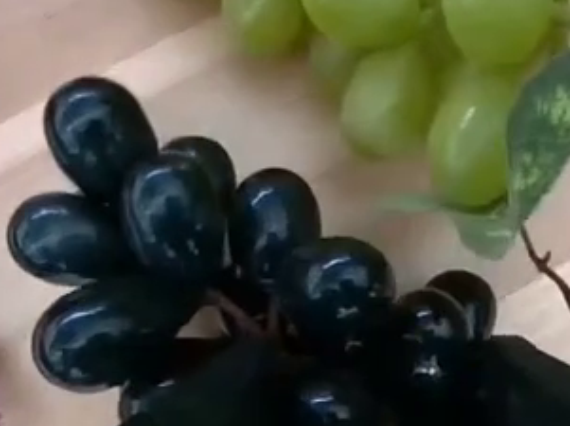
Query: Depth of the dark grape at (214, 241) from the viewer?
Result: I'd say 110 mm.
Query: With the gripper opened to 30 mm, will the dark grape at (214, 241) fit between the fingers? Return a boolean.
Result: true
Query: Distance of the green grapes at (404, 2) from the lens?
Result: 117 mm or so.
